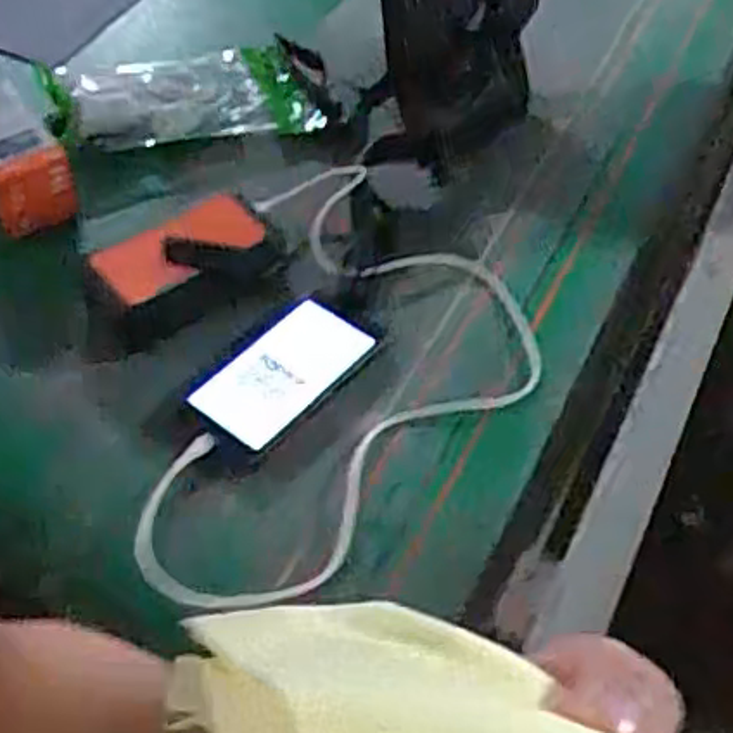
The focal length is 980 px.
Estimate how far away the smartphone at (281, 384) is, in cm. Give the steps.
Opposite edges: (216, 429), (344, 318)
Real size across the line of sight ≈ 12.3 cm
Size in the image = sqrt((344 - 216)^2 + (429 - 318)^2) = 169 px
Depth = focal length * real size / size in the image = 980 * 12.3 / 169 = 71.3 cm
